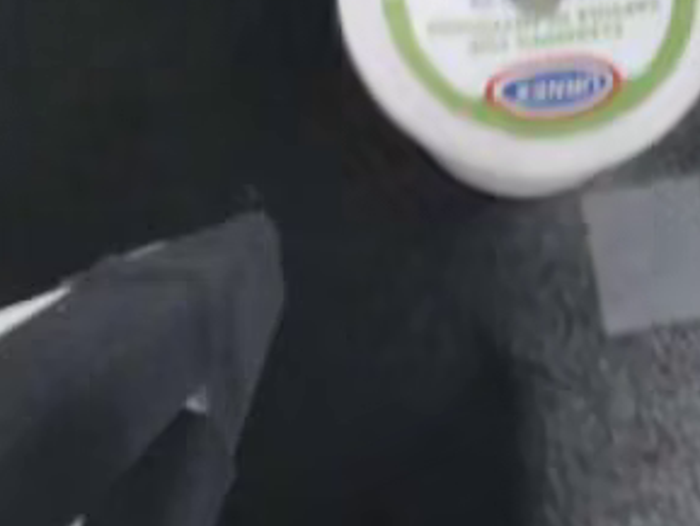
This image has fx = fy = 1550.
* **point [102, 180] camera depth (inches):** 9.0
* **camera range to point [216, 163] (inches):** 9.0
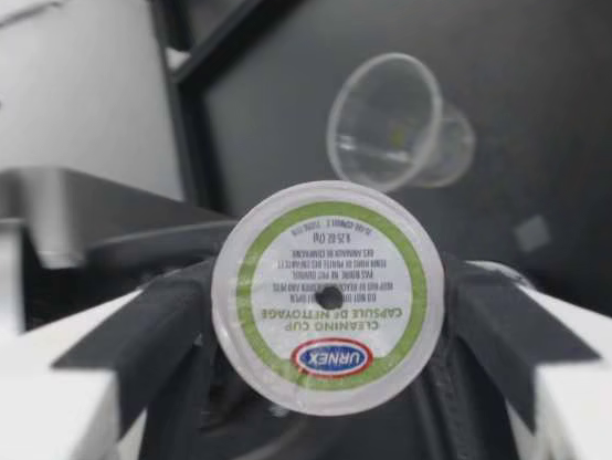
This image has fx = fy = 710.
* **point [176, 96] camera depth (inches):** 28.3
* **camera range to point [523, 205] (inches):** 17.7
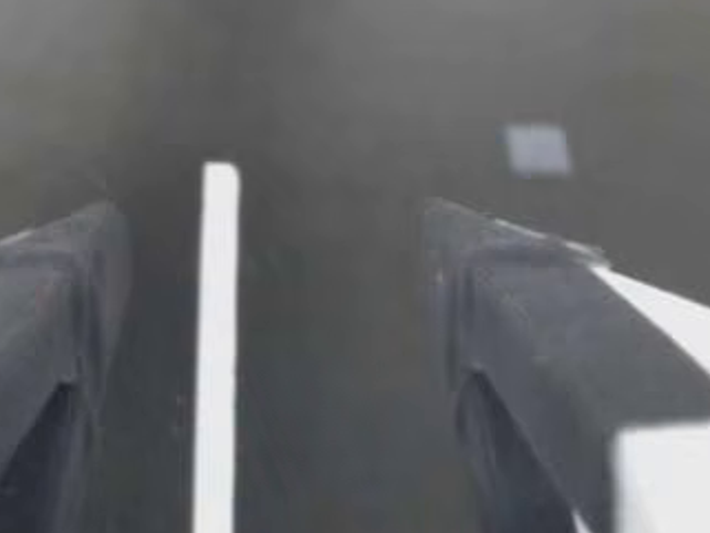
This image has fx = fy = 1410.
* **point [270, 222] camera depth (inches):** 17.2
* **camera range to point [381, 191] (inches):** 17.7
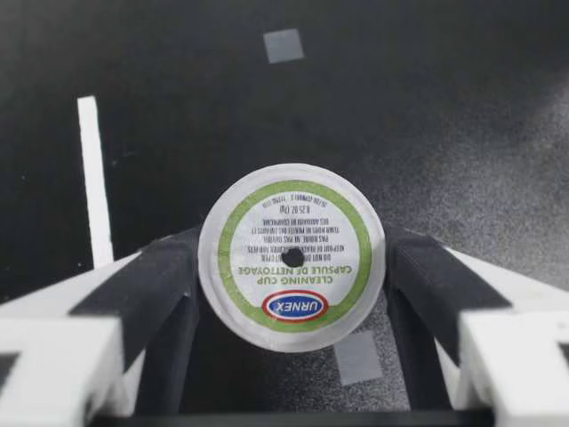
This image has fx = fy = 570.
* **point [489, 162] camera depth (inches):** 11.0
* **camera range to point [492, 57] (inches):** 11.6
